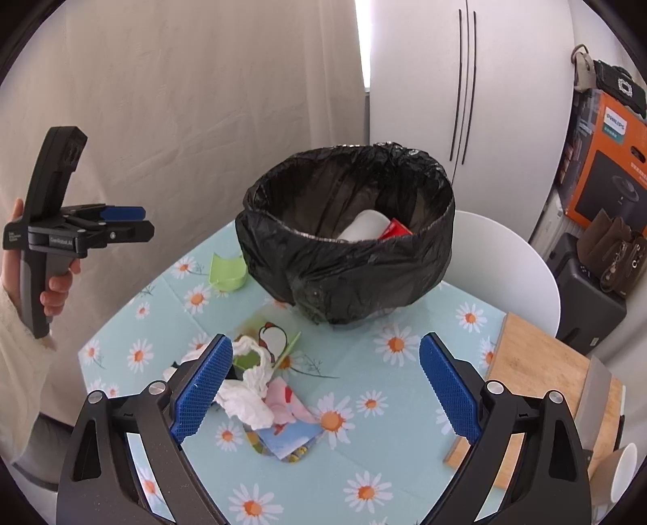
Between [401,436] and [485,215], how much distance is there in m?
1.22

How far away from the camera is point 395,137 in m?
1.15

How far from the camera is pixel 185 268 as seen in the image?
1.527 ft

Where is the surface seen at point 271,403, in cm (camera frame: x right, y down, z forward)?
(-6.0, 15.8, 25.7)

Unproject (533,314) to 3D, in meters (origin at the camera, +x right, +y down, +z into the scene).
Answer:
(0.369, 0.081, 0.315)

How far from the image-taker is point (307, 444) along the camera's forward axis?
0.774 feet

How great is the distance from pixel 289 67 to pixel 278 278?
32.45 inches

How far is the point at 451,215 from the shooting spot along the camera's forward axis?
0.729 ft

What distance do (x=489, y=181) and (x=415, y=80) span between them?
596mm

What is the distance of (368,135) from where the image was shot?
49.19 inches

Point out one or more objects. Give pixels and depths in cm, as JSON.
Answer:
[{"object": "white chair", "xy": [506, 259], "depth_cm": 37.4}, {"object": "tissue", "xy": [247, 396], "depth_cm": 23.1}]

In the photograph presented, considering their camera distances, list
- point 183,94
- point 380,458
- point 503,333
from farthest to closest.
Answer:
point 183,94 > point 503,333 > point 380,458

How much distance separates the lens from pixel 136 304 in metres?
0.40

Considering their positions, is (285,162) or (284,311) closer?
(285,162)

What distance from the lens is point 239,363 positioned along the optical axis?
0.28 metres

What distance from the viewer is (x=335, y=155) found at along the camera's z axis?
360 mm

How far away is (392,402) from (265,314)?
22.7 cm

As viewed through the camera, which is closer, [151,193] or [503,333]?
[503,333]
